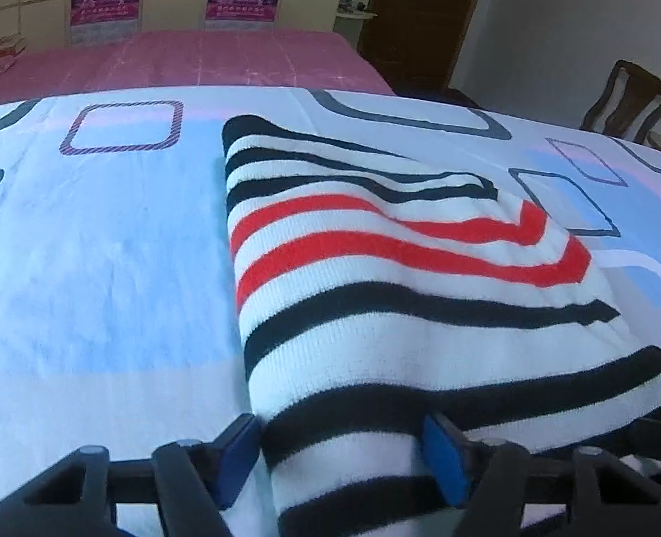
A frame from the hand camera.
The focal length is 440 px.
Pixel 166,417 lies at roughly 0.16 m from the camera.
Looking at pixel 119,141 and pixel 85,289, what sits nearer the lens is pixel 85,289.
The distance from the camera to pixel 331,274 is 0.18 m.
